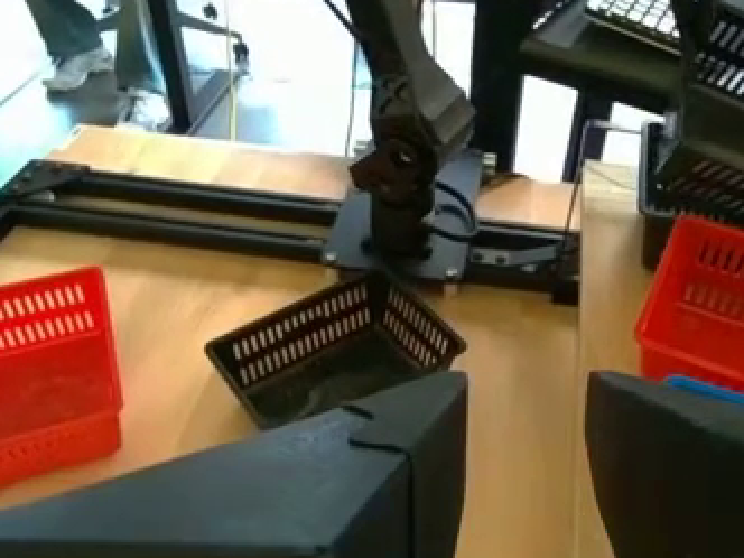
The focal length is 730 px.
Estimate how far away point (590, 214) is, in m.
0.524
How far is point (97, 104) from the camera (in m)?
2.338
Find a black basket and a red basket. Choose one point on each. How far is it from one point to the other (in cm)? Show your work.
Black basket: at (359, 339), depth ~ 61.7 cm
Red basket: at (25, 397), depth ~ 55.0 cm
Offset in the image plane ~ 25.0 cm
Depth offset = 61.7 - 55.0 = 6.7 cm
Total distance = sqrt(offset in the image plane**2 + depth offset**2) = sqrt(25.0**2 + 6.7**2) = 25.9 cm
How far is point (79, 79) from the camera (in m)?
2.304
